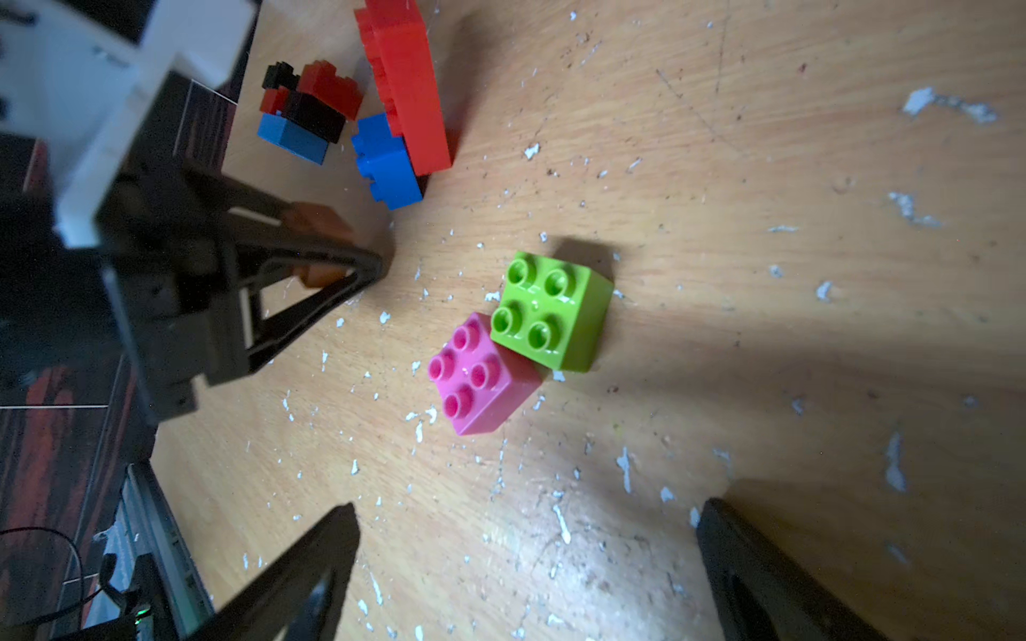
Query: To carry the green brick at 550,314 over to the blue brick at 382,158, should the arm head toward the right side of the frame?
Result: no
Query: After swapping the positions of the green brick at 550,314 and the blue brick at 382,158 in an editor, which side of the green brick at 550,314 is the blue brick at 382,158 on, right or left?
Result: right
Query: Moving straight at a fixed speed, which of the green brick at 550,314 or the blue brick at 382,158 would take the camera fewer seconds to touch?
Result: the green brick
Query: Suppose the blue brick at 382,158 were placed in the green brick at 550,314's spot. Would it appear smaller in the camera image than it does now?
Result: no
